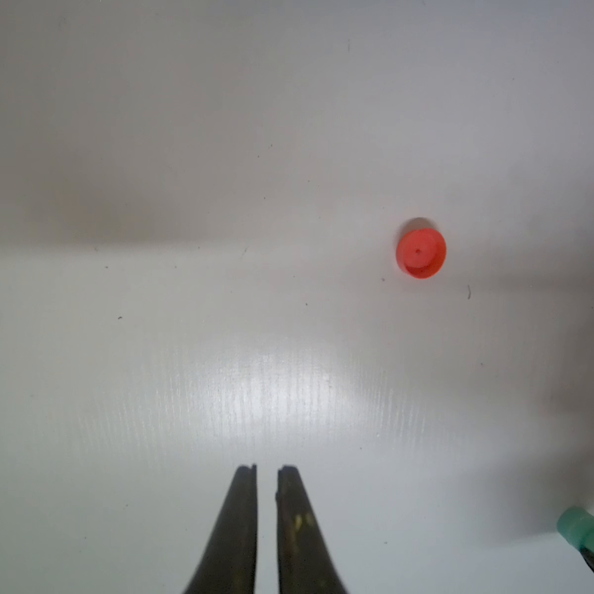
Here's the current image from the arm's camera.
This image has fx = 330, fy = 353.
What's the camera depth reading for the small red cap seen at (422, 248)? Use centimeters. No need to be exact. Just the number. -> 19
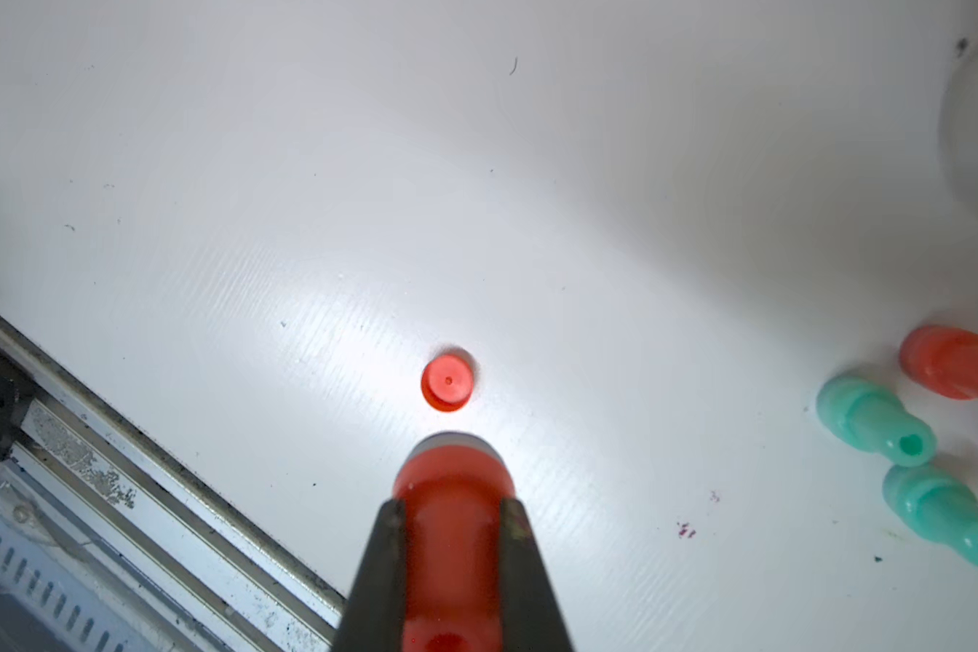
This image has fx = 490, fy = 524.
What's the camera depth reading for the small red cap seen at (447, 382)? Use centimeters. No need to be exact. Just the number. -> 24
